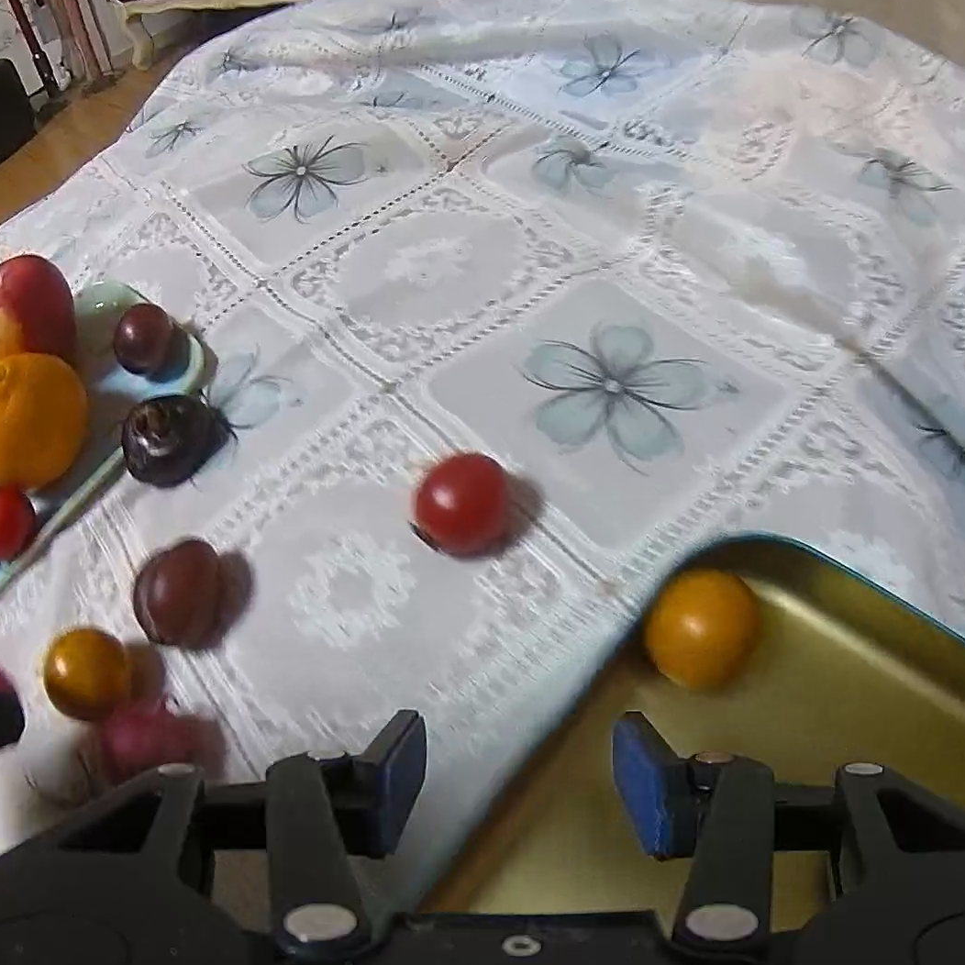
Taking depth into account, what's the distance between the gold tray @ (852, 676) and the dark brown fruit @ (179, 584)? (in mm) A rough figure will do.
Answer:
245 millimetres
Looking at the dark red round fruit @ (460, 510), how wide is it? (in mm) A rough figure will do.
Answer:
33 millimetres
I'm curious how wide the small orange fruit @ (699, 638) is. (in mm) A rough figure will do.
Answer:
34 millimetres
